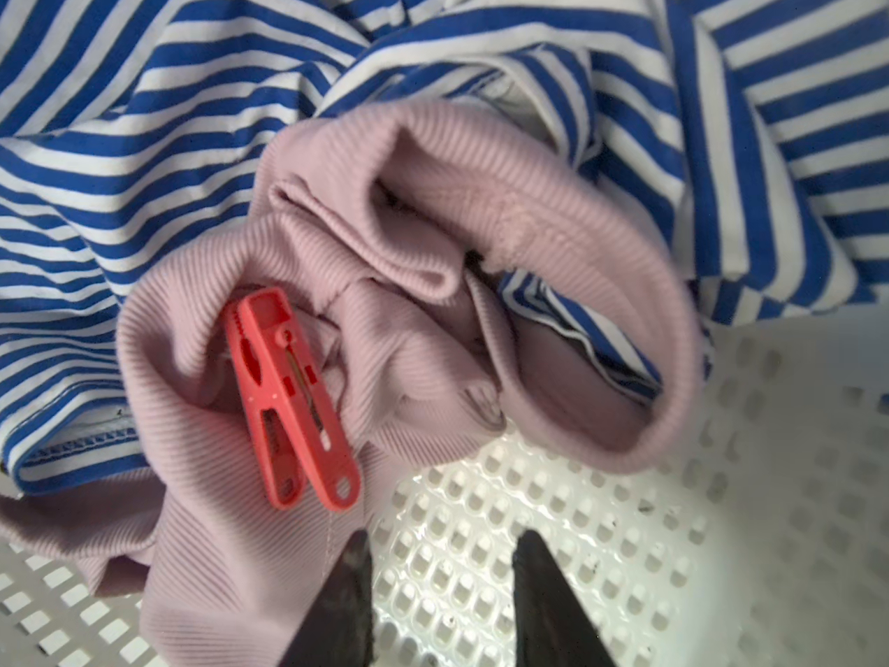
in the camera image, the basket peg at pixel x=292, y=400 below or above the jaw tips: Above.
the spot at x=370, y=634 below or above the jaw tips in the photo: Below.
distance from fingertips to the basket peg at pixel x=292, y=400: 0.045 metres.
